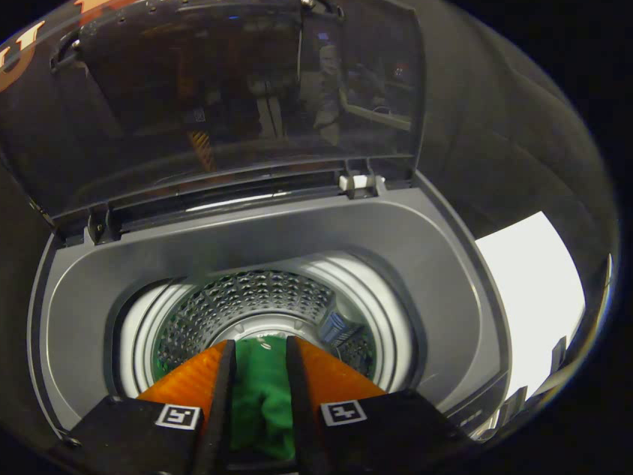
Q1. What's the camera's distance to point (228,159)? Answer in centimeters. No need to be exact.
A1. ~19 centimeters.

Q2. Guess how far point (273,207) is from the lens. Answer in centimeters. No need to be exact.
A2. ~20 centimeters.

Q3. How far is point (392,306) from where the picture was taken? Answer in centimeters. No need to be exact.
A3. ~24 centimeters.

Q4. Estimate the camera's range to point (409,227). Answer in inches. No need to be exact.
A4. ~9 inches.

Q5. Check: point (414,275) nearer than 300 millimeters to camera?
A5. Yes.

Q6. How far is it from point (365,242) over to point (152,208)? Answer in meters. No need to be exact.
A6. ~0.21 meters.

